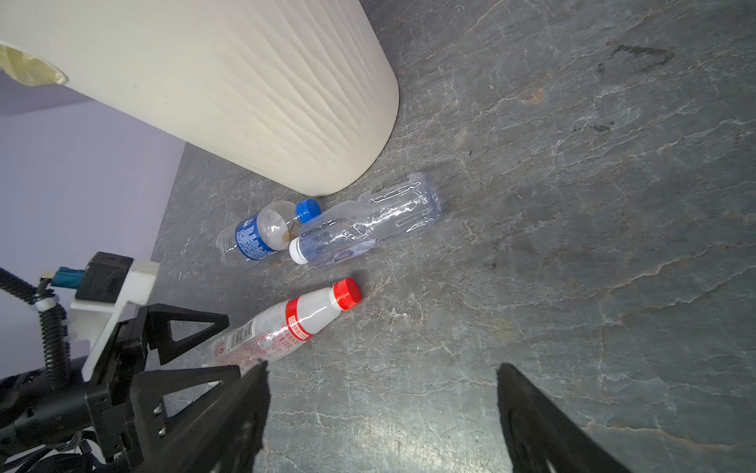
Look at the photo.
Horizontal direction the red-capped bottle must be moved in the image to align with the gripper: right.
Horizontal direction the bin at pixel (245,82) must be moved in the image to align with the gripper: right.
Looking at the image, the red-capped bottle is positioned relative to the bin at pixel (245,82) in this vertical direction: down.
